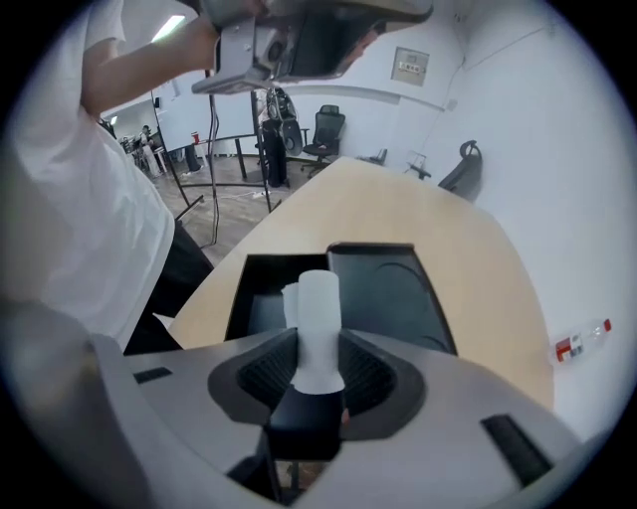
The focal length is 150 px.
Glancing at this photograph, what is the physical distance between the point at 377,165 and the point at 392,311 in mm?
894

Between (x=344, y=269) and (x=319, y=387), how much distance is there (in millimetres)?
145

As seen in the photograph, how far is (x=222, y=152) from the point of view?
3.194 meters

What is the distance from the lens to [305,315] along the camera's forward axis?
0.107 meters

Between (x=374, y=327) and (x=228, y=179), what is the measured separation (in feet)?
10.596

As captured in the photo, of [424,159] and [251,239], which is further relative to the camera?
[424,159]

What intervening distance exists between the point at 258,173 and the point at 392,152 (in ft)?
8.061

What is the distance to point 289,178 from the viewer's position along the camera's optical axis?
2364 millimetres

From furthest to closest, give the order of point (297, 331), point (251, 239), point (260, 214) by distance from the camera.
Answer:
point (260, 214)
point (251, 239)
point (297, 331)

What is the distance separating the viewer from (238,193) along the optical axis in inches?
80.05

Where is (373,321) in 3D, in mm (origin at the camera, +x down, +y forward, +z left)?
(80, 166, -64)

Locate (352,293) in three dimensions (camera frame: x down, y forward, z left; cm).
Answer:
(5.0, 18.8, -4.2)

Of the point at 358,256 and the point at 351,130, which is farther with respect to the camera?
the point at 351,130

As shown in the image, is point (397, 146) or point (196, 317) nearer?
point (196, 317)

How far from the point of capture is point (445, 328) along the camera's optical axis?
0.490 feet

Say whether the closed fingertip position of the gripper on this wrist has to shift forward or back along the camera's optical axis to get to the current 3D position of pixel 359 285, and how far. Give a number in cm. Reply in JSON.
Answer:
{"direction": "forward", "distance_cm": 8.9}

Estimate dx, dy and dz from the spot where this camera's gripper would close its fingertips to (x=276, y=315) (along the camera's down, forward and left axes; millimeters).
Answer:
(48, 129, 67)

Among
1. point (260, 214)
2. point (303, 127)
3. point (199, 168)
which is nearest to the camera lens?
point (260, 214)

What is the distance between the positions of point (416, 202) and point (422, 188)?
0.691 feet

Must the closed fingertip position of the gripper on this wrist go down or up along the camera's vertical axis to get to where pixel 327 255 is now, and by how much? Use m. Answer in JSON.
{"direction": "up", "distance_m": 0.052}

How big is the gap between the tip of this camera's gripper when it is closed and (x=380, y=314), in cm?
10.6

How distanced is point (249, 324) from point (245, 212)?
186.9cm

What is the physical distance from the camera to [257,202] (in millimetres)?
1900

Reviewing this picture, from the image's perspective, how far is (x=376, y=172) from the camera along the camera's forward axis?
70.6 centimetres

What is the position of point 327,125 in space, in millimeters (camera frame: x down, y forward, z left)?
(-2184, 2066, -123)

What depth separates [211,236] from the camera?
57.33 inches

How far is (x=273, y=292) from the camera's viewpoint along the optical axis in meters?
0.259
